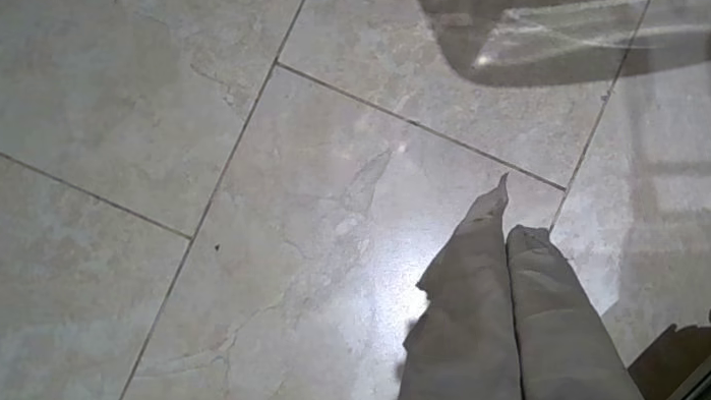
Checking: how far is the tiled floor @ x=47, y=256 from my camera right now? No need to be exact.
It's about 74 cm away.

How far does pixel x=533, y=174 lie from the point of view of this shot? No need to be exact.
69 cm or so.

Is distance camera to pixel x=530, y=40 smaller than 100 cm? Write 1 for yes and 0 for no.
1

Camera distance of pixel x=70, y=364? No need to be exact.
Approximately 73 cm.

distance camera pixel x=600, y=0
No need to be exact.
71 cm, roughly.

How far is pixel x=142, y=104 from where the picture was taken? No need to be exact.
I'd say 76 cm.

